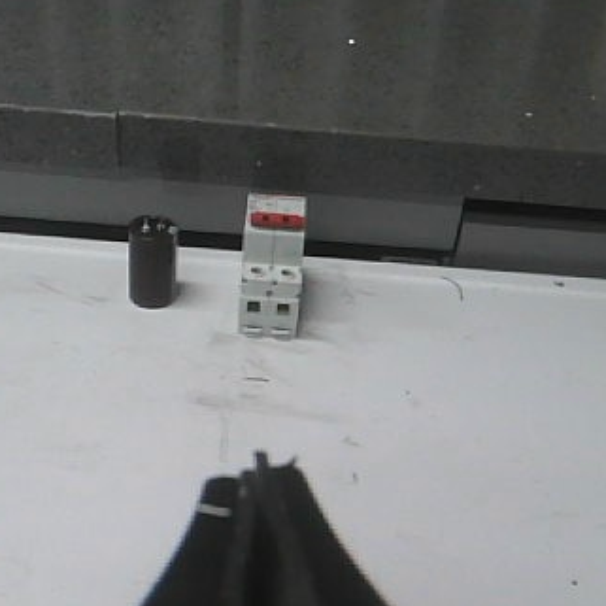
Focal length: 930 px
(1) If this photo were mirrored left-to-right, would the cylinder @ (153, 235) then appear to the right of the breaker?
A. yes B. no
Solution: A. yes
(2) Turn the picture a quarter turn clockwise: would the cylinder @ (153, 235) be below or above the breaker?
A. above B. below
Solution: A. above
